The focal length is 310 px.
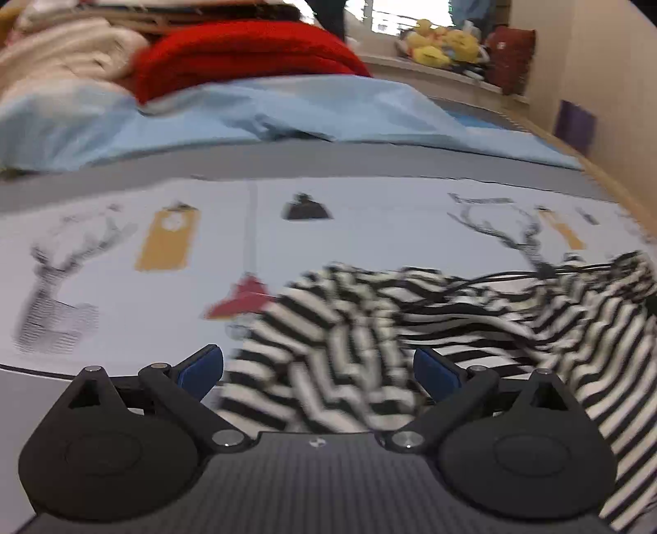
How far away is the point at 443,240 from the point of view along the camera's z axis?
36.0 cm

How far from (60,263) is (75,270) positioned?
0.132 feet

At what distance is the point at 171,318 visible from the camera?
246mm

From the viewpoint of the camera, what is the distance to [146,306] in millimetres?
251

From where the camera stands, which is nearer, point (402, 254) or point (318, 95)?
point (402, 254)

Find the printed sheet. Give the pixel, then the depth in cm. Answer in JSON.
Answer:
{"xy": [123, 230], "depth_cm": 33.0}

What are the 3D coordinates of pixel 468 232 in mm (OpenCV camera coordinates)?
(201, -58, 377)

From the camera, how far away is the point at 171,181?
1.397ft

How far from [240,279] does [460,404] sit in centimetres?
24.5

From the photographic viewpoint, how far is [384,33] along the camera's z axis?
1.529 metres

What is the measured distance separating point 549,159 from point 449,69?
0.696 metres

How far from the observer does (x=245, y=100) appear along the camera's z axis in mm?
547

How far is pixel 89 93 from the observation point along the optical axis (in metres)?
0.453

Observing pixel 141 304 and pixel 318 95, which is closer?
pixel 141 304

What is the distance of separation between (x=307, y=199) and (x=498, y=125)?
37.47 inches

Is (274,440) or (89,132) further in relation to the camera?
(89,132)

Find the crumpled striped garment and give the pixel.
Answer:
[411, 329]

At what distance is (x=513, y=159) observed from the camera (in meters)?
0.653

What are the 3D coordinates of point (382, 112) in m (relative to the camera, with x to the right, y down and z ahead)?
(0.135, -0.352, 0.587)
